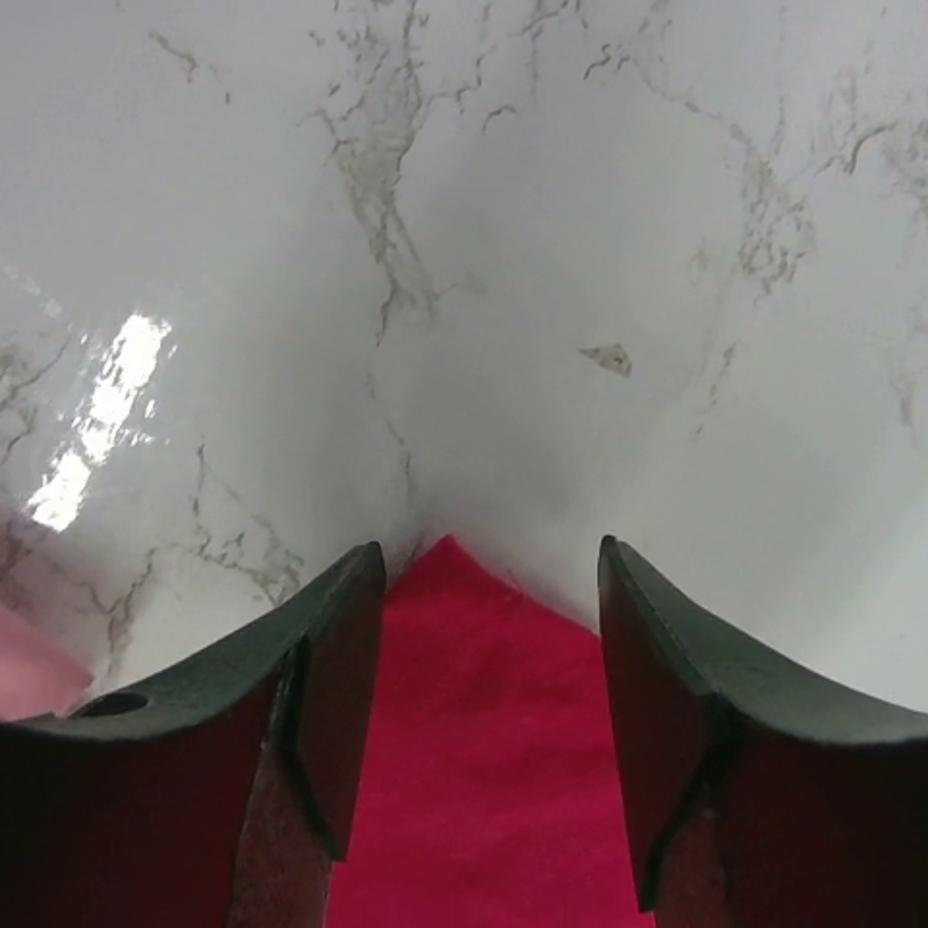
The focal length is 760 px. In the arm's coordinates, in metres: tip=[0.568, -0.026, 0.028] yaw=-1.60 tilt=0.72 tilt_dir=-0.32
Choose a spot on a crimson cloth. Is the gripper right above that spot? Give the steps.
Crimson cloth: pixel (488, 826)
Spot straight below the gripper: (477, 548)
Gap right in the picture: about 0.002 m
Gap up in the picture: about -0.067 m
Picture right, in the arm's axes = (cos(yaw), sin(yaw)) = (cos(-1.60), sin(-1.60)) = (-0.029, -1.000)
Picture up, in the arm's axes = (-sin(yaw), cos(yaw)) = (1.000, -0.029)
Move = gap right * picture right + gap up * picture up = 0.002 * (-0.029, -1.000) + (-0.067) * (1.000, -0.029) = (-0.067, 0.000) m
New position = tip + move = (0.568, -0.026) + (-0.067, 0.000) = (0.501, -0.026) m
Distance to move = sqrt((-0.067)^2 + 0.000^2) = 0.067 m
Lined up (within 0.02 m)? 0.067 >= 0.02, so no
